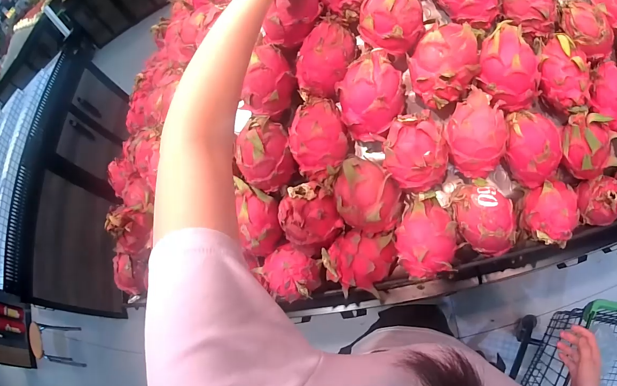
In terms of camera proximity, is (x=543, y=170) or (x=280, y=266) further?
(x=280, y=266)

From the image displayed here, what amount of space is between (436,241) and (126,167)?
67.7 cm

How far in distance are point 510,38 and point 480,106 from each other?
105 mm

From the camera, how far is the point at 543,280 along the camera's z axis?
0.996 meters

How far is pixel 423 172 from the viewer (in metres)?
0.404

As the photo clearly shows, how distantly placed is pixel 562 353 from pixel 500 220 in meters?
0.270

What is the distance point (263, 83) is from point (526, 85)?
0.361m

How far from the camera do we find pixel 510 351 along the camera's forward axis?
3.253 ft

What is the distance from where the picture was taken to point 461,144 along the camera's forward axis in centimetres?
39.3

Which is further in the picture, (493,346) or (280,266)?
(493,346)

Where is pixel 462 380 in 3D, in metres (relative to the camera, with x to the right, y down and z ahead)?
(0.089, 0.123, 0.169)

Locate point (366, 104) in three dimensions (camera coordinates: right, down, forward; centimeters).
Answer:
(7.1, -11.2, 40.2)

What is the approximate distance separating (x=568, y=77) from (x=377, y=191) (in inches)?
12.42

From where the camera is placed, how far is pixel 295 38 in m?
0.448

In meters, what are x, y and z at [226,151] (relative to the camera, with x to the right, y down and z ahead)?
(-0.074, -0.035, 0.284)

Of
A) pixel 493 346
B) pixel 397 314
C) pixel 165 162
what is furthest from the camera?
pixel 493 346

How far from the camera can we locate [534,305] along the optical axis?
1.039 metres

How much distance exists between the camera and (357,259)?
18.01 inches

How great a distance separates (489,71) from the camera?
0.363 metres

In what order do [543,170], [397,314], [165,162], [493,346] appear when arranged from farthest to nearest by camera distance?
[493,346] → [397,314] → [543,170] → [165,162]

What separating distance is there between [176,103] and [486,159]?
0.368 meters

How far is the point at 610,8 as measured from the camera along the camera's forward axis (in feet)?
0.904
